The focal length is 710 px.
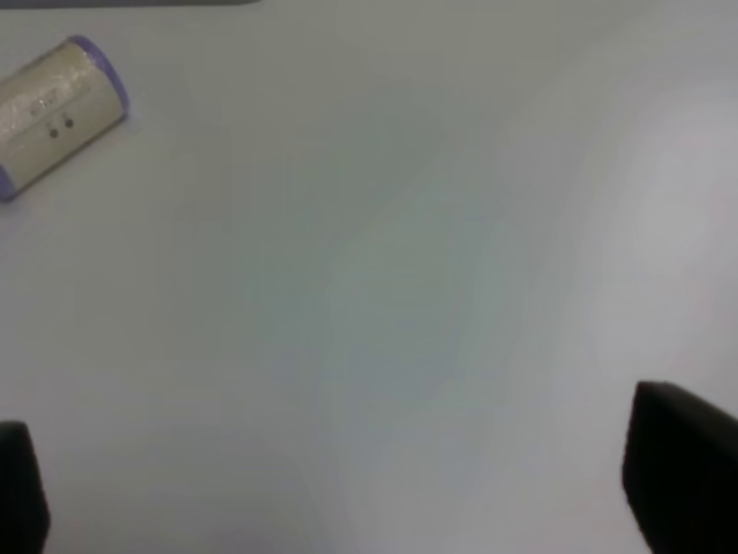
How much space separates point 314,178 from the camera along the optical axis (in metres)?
0.501

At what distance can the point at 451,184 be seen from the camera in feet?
1.624

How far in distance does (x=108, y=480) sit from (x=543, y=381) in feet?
0.809

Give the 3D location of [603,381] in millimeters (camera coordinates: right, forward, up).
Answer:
(131, 408, -51)

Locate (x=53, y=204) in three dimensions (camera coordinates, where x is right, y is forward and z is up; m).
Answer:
(-0.222, 0.492, 0.060)

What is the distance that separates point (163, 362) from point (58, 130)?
0.189 m

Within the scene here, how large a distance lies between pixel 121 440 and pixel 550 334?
255 mm

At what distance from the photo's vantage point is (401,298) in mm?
443

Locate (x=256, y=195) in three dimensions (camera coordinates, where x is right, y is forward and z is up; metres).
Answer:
(-0.083, 0.493, 0.067)

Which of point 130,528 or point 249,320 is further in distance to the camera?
point 249,320

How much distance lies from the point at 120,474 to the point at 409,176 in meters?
0.268

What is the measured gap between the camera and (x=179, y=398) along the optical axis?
40.9 cm

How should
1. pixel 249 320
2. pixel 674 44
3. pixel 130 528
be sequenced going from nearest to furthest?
1. pixel 130 528
2. pixel 249 320
3. pixel 674 44

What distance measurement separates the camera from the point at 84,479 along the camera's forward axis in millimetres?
384

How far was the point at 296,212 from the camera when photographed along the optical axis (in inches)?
19.04

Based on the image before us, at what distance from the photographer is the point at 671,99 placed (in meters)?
0.536

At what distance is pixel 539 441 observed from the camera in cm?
38.9

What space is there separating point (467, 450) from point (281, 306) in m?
0.145

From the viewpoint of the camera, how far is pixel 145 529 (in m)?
0.369

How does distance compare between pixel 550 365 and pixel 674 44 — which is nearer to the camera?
pixel 550 365

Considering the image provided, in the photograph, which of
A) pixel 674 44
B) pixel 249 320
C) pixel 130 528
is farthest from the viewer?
pixel 674 44

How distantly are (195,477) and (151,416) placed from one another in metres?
0.047

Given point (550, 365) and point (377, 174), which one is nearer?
point (550, 365)
